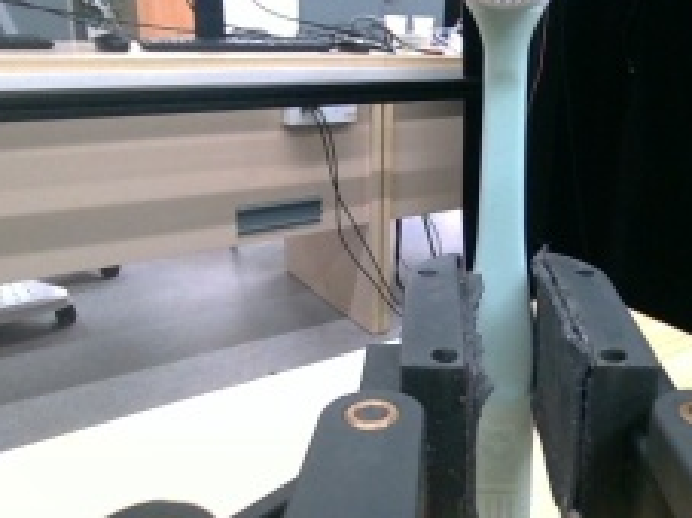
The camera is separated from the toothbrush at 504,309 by 10 cm.
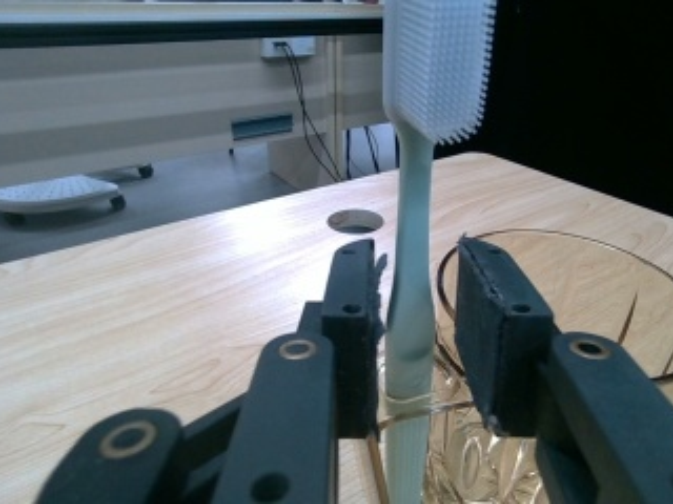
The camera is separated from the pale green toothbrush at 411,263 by 9 cm.
